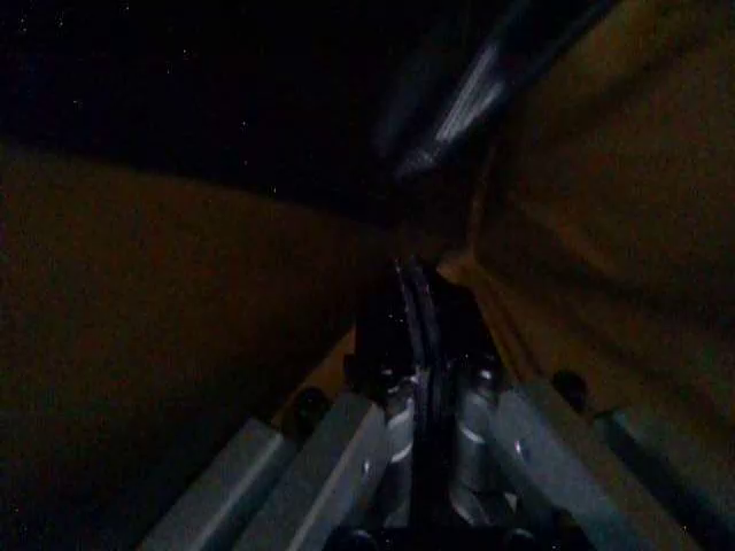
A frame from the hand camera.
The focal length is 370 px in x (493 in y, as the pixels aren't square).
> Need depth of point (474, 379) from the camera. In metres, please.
0.090 metres.
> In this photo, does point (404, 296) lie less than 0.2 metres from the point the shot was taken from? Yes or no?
Yes
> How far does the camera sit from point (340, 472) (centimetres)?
Roughly 6.7 centimetres.
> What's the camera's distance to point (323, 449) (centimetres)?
That's 7.1 centimetres.
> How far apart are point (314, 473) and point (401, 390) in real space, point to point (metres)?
That's roughly 0.031 metres.
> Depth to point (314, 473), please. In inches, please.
2.6 inches.
